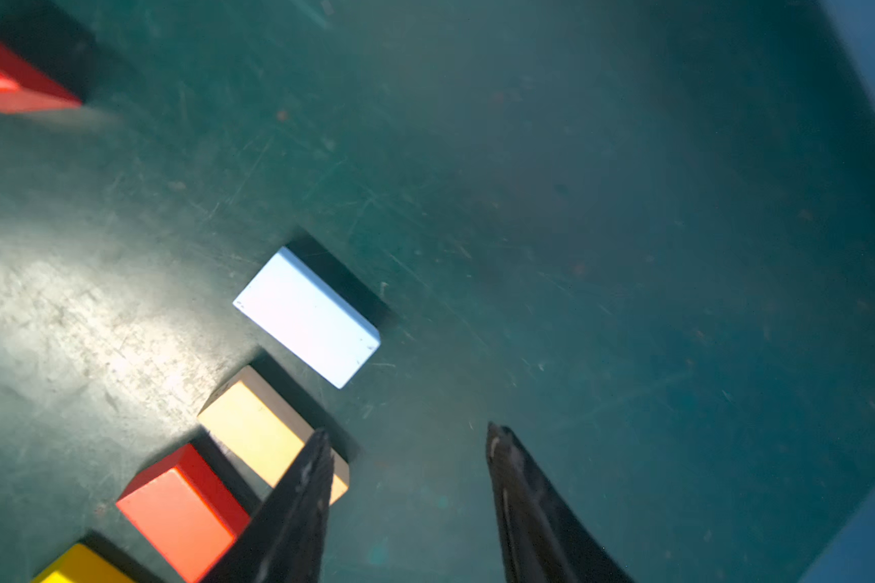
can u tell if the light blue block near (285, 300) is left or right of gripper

Left

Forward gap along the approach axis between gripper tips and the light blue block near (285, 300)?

64 millimetres

